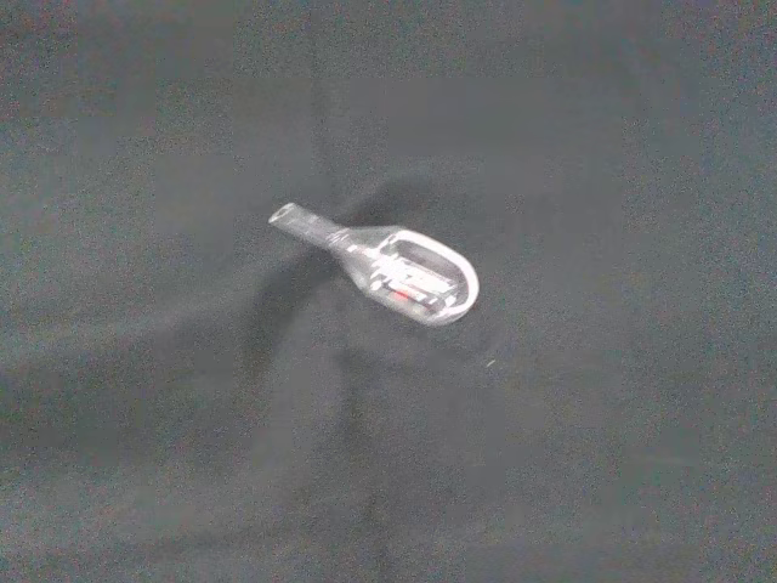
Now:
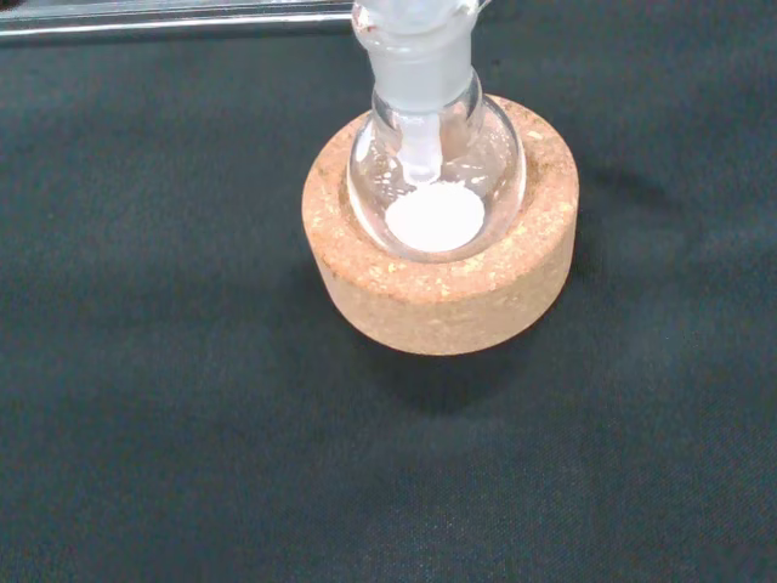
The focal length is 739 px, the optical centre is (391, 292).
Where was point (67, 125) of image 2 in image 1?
out of view
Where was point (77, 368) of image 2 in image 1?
out of view
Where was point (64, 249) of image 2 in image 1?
out of view
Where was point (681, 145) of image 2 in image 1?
out of view
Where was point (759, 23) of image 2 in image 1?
out of view
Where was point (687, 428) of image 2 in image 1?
out of view
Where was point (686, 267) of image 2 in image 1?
out of view
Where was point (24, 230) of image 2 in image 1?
out of view
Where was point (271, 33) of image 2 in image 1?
out of view
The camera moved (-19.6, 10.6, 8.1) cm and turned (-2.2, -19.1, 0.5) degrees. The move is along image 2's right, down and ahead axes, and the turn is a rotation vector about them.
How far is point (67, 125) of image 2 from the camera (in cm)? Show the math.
In image 1: out of view, so can't triangulate
Estimated depth ≈ 28.4 cm
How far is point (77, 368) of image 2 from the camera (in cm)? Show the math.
In image 1: out of view, so can't triangulate
Estimated depth ≈ 22.2 cm
